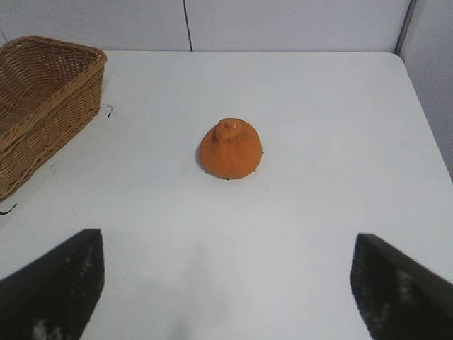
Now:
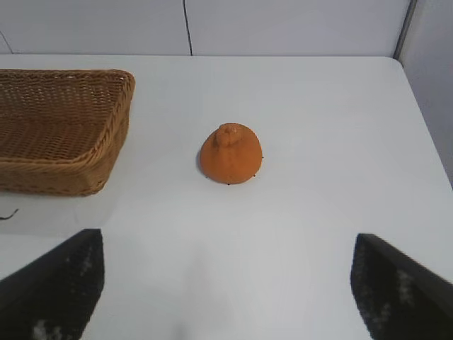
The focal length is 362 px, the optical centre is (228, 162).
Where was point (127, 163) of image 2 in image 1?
[126, 158]
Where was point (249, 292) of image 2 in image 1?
[249, 287]
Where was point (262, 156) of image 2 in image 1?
[262, 152]
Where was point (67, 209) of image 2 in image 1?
[65, 204]
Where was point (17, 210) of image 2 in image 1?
[15, 205]
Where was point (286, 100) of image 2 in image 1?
[286, 96]
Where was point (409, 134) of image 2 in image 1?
[410, 130]
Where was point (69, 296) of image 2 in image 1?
on the gripper
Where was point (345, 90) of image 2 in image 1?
[346, 86]
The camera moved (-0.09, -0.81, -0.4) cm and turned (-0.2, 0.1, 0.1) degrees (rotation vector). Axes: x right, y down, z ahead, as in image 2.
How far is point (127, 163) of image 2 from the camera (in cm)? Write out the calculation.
Same point in image 1: (126, 158)
Lens distortion: small
With the camera's turn undone = (126, 158) rotated by (0.2, -0.1, -0.1) degrees = (125, 157)
Disparity in y = 157 − 163 = -6 px, too small to triangulate
Estimated depth ≈ 50.0 cm
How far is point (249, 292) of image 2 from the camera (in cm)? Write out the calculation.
Same point in image 1: (249, 287)
Lens distortion: small
With the camera's turn undone = (249, 287) rotated by (0.2, -0.1, -0.1) degrees = (249, 286)
Disparity in y = 286 − 292 = -6 px, too small to triangulate
Estimated depth ≈ 37.3 cm
